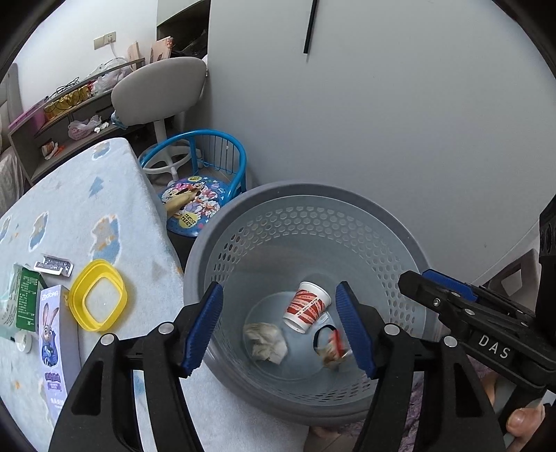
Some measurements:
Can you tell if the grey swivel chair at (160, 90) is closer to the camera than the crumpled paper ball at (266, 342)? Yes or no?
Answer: No
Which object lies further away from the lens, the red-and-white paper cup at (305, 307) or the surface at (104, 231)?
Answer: The red-and-white paper cup at (305, 307)
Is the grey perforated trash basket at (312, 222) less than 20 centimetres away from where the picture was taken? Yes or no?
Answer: No
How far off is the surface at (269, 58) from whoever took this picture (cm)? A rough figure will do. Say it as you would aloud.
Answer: Thirty-eight centimetres
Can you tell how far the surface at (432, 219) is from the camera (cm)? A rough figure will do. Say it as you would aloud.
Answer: Thirty centimetres
